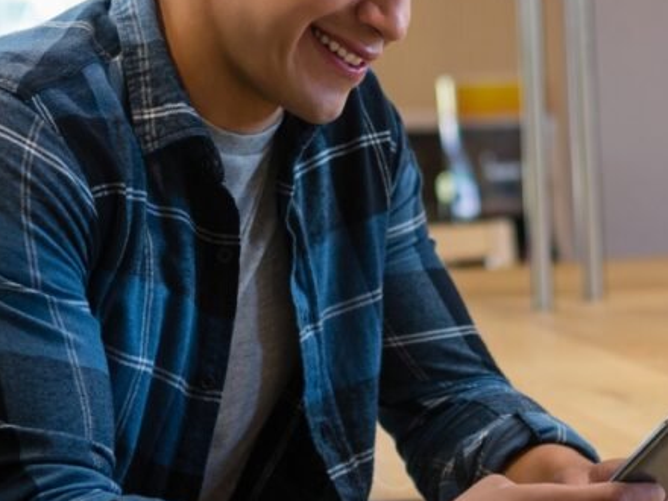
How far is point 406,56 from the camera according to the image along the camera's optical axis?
5051 millimetres

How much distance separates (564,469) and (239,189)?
0.29 metres

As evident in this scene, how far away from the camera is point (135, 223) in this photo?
1.27m

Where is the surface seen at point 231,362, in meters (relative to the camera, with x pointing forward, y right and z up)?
(1.39, -0.07, -0.08)

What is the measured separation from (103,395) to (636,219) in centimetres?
425

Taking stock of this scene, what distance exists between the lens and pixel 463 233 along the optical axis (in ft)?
11.0

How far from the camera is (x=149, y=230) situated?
129 cm

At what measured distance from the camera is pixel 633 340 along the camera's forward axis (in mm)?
2138

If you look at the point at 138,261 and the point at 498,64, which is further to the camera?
the point at 498,64

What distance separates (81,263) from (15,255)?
7cm

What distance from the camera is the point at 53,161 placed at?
47.6 inches

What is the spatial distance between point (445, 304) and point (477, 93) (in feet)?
11.6

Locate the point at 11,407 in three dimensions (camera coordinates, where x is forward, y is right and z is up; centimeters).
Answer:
(113, -18, -9)

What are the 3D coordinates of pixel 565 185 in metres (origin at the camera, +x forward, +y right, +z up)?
(5.06, 0.59, 0.16)

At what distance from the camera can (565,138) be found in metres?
4.94

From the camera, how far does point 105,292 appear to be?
49.9 inches

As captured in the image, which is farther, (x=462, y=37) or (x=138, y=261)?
(x=462, y=37)

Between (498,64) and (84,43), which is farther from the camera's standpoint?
(498,64)

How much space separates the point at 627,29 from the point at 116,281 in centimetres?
416

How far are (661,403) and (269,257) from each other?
0.46 m

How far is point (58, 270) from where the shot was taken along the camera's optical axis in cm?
118
